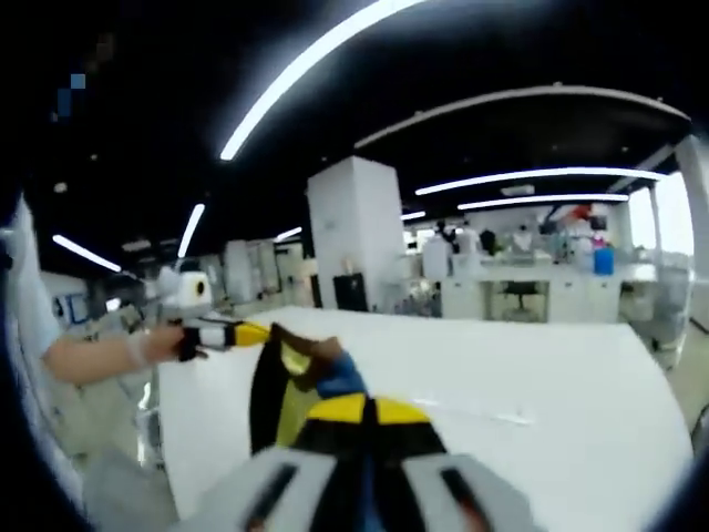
(1) How far off is the tabletop at (532, 354) from the white pillar at (355, 233) in metres?
Solution: approx. 2.67 meters
(2) How far off is the spot at (360, 299) from the spot at (315, 103) in metres?
Solution: approx. 2.42 meters
(3) How far off is the spot at (486, 280) from the spot at (317, 234) in metres?
Solution: approx. 2.48 meters
(4) How far off is the spot at (312, 193) from the spot at (353, 337) in metres?
Solution: approx. 3.01 meters
